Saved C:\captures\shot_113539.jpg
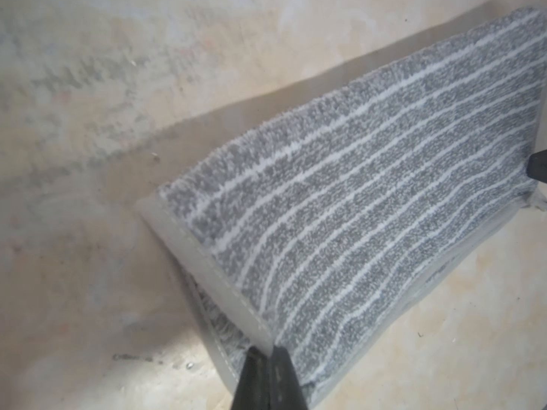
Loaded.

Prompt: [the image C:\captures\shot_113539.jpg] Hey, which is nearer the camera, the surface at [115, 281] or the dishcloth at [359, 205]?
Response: the surface at [115, 281]

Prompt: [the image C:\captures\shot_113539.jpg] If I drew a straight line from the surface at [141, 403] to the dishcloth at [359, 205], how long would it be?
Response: 5.2 inches

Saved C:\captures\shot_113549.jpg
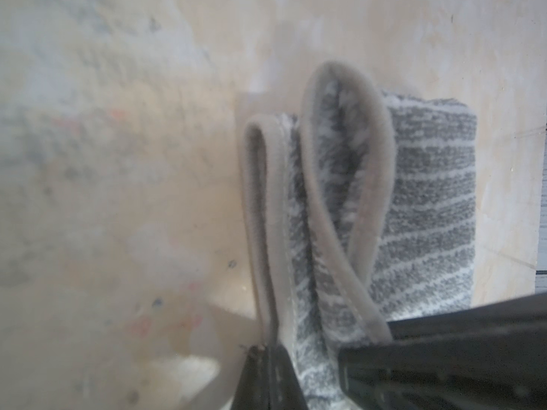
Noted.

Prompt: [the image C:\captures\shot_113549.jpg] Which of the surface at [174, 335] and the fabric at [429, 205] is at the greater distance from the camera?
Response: the fabric at [429, 205]

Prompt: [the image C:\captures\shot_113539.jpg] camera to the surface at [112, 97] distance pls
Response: 3.7 inches

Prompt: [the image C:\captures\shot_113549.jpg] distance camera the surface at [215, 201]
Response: 3.0 inches

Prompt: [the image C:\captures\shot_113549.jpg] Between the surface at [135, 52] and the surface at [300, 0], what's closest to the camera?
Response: the surface at [135, 52]

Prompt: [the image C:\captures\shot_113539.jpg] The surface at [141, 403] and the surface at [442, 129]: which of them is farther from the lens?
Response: the surface at [442, 129]

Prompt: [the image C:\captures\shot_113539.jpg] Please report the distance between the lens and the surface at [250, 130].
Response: 4.2 inches

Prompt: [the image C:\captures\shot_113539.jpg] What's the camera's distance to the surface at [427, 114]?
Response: 5.7 inches

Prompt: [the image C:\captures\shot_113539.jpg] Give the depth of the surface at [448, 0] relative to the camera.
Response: 6.3 inches

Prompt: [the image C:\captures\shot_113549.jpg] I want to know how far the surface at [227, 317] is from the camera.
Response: 3.3 inches

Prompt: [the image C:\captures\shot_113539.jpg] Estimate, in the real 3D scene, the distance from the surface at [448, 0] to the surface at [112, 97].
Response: 7.8 inches

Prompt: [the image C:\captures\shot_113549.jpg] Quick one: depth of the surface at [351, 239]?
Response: 3.4 inches

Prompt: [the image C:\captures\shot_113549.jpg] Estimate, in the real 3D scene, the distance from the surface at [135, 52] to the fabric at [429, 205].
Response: 4.8 inches

